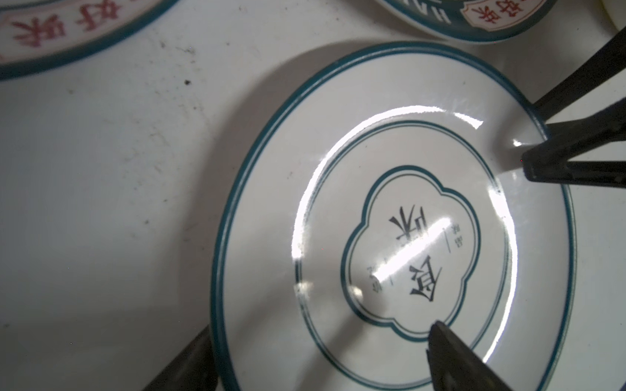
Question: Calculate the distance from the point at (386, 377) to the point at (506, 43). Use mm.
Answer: 179mm

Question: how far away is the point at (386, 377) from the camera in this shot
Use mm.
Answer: 114mm

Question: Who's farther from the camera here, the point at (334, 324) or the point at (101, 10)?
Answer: The point at (334, 324)

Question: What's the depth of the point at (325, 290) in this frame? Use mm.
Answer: 106mm

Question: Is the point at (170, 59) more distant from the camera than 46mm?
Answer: Yep

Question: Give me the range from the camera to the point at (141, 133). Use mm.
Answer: 90mm

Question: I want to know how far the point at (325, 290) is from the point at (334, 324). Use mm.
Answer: 15mm

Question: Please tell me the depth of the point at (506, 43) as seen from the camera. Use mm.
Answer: 136mm

